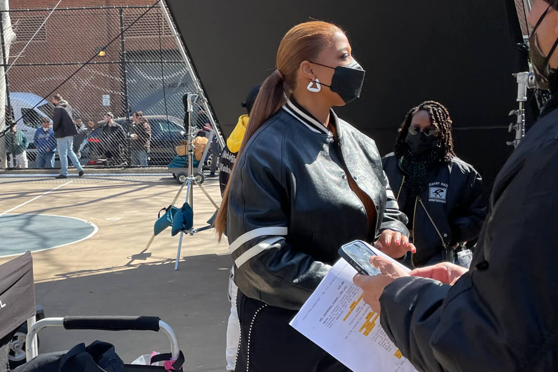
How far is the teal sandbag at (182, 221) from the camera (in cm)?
642.6
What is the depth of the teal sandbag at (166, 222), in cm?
653.5
